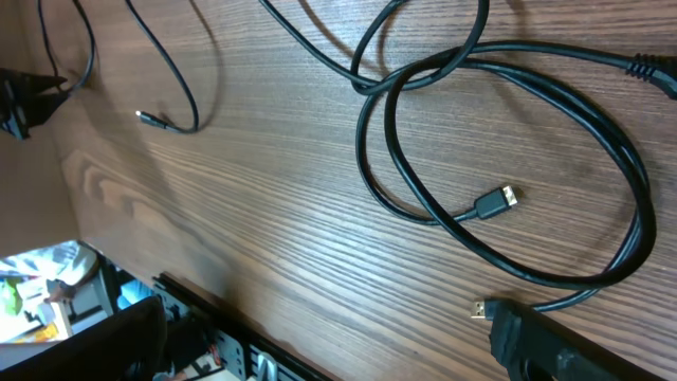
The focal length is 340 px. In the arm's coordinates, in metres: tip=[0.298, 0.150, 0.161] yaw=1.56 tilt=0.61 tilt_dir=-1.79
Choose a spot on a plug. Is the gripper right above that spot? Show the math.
Plug: pixel (652, 68)
Going straight down, the gripper lands at: (481, 178)
Error right in the picture: about 0.071 m
Error up in the picture: about 0.069 m
Picture right, in the arm's axes = (cos(yaw), sin(yaw)) = (cos(1.56), sin(1.56)) = (0.011, 1.000)
Picture up, in the arm's axes = (-sin(yaw), cos(yaw)) = (-1.000, 0.011)
Move = error right * picture right + error up * picture up = 0.071 * (0.011, 1.000) + 0.069 * (-1.000, 0.011) = (-0.068, 0.072) m
New position = tip + move = (0.298, 0.150) + (-0.068, 0.072) = (0.230, 0.222) m
Length of the move = sqrt((-0.068)^2 + 0.072^2) = 0.099 m
Lined up (within 0.02 m)? 0.099 >= 0.02, so no
